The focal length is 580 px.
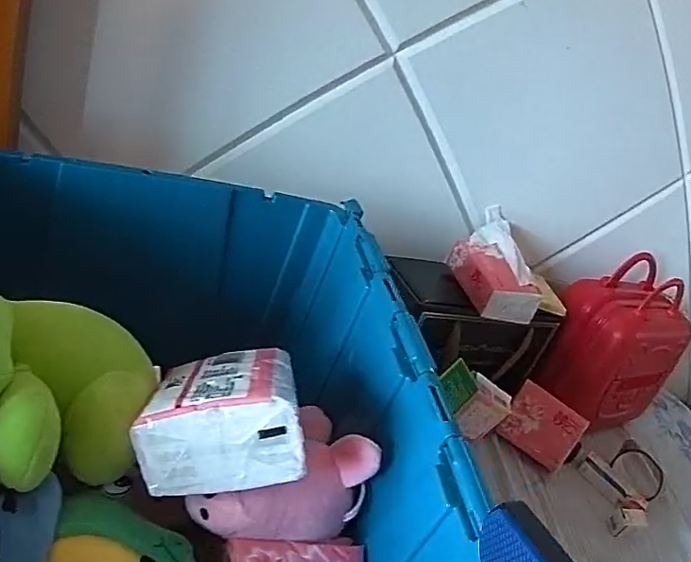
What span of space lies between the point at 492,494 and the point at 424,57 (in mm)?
576

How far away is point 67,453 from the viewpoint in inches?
11.87

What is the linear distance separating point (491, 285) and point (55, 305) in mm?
536

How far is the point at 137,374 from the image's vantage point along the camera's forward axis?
34.1cm

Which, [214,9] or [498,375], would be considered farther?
[498,375]

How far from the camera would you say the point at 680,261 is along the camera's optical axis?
1.034m

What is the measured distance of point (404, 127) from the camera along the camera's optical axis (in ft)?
2.465

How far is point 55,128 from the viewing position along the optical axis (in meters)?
0.632

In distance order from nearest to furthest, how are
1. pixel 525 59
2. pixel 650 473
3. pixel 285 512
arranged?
pixel 285 512
pixel 525 59
pixel 650 473

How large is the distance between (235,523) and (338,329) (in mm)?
213

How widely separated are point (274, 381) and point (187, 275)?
10.85 inches

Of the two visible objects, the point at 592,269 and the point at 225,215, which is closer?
the point at 225,215

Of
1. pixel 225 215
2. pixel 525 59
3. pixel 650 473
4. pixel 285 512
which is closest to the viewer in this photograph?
pixel 285 512

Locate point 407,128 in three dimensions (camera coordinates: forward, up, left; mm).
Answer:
(755, 202, -87)

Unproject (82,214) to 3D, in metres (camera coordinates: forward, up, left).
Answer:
(0.510, 0.067, 0.247)

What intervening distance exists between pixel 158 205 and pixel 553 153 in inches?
23.41

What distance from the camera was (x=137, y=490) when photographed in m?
0.323

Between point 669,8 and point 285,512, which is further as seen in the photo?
point 669,8

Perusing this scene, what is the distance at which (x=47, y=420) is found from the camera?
0.908 feet

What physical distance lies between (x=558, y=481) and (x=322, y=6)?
0.730m

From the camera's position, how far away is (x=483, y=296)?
737 mm

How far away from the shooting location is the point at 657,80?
2.638 ft

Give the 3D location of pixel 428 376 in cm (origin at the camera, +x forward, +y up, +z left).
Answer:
(35.9, -5.8, -5.3)
